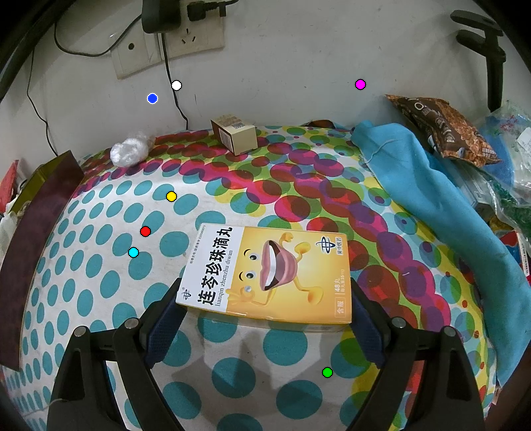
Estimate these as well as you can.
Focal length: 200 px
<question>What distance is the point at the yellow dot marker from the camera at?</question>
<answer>172 millimetres</answer>
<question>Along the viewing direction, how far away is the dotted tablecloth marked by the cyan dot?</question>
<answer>136 millimetres</answer>
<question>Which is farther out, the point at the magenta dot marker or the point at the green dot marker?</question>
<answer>the point at the magenta dot marker</answer>
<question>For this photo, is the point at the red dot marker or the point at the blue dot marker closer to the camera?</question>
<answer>the point at the red dot marker</answer>
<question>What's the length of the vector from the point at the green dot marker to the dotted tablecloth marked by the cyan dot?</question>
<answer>156 millimetres</answer>
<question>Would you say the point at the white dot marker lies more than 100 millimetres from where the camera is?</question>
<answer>yes</answer>
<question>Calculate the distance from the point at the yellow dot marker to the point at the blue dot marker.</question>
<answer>177 millimetres</answer>
